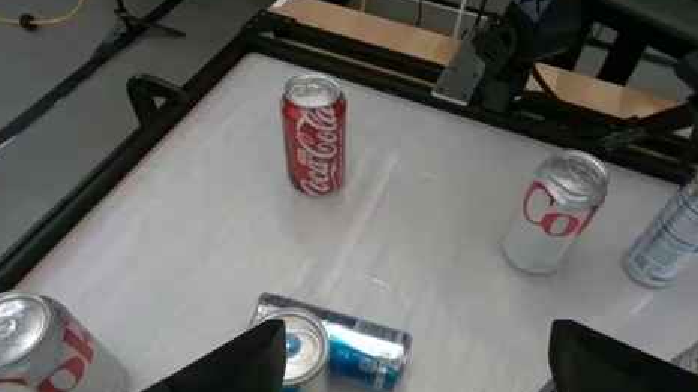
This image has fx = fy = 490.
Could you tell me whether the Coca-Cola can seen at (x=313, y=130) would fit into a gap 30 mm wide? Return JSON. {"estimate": false}
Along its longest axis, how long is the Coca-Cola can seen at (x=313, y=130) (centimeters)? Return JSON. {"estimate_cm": 12.7}
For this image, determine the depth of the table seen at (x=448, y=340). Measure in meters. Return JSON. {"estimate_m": 0.456}
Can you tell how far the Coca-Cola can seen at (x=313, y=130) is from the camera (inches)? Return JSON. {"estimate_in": 18.3}
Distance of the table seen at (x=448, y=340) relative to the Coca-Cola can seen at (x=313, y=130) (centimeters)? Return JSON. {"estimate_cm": 23.7}
